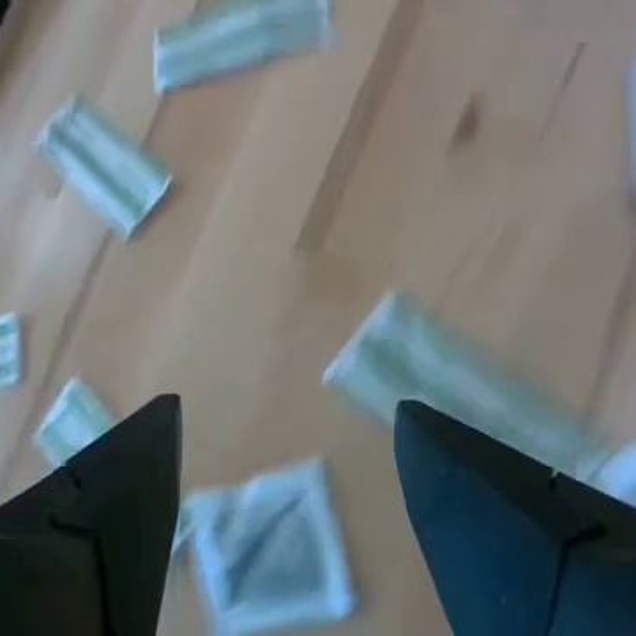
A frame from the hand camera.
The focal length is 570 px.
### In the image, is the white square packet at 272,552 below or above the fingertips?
below

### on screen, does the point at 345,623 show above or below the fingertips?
below

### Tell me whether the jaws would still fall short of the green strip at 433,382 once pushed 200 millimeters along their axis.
no

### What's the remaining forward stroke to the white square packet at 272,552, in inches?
~3.0 inches

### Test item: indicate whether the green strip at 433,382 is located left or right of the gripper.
right

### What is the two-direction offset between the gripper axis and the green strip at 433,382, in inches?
2.3 inches right / 1.4 inches down

